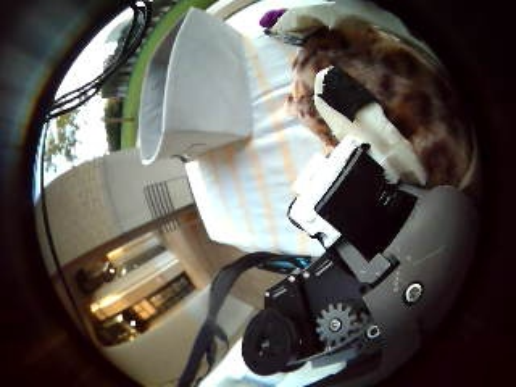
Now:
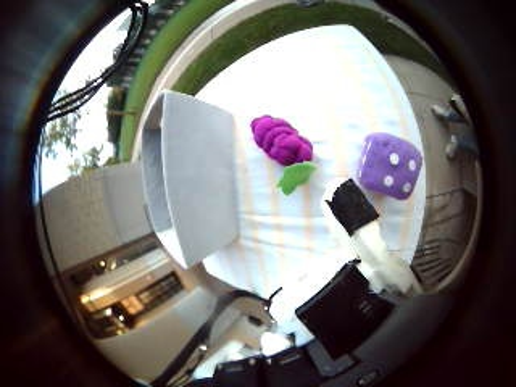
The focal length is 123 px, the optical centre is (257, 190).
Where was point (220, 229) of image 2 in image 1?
[227, 102]
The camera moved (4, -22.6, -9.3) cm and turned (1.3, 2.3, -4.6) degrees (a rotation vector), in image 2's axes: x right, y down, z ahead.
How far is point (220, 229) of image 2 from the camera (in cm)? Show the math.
In image 1: (227, 102)
Lens distortion: too large to triangulate
Depth by eye ≈ 25.9 cm
